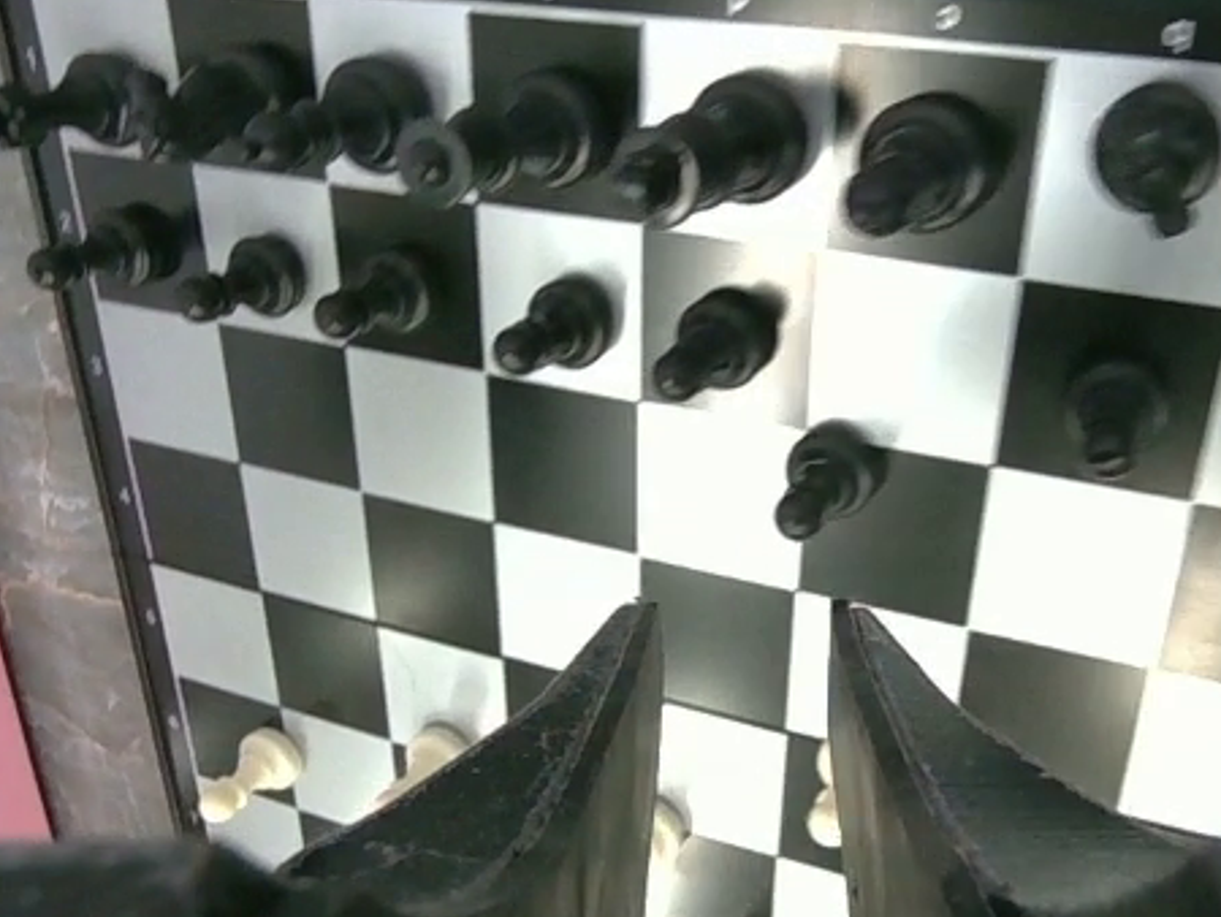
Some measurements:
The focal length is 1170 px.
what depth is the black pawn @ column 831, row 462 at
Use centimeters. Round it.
19 cm
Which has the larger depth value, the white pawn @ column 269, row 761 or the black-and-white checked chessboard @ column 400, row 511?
the white pawn
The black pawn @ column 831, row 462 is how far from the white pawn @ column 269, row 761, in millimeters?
170 mm
